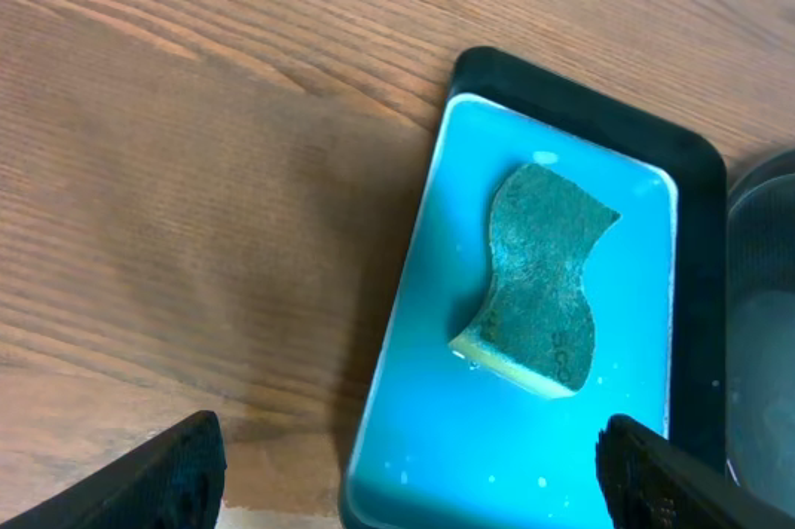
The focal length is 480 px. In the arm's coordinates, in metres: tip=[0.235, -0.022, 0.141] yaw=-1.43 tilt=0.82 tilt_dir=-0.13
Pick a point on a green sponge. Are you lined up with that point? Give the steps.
Green sponge: pixel (525, 339)
Going straight down, the gripper lands at: (326, 435)
Offset right in the picture ≈ 0.091 m
Offset up in the picture ≈ 0.046 m
Picture right, in the arm's axes = (cos(yaw), sin(yaw)) = (cos(-1.43), sin(-1.43)) = (0.140, -0.990)
Picture up, in the arm's axes = (-sin(yaw), cos(yaw)) = (0.990, 0.140)
Move = offset right * picture right + offset up * picture up = 0.091 * (0.140, -0.990) + 0.046 * (0.990, 0.140) = (0.058, -0.084) m
Target = tip + move = (0.235, -0.022) + (0.058, -0.084) = (0.293, -0.106) m
Distance to move = sqrt(0.058^2 + (-0.084)^2) = 0.102 m
Lined up (within 0.02 m)? 0.102 >= 0.02, so no
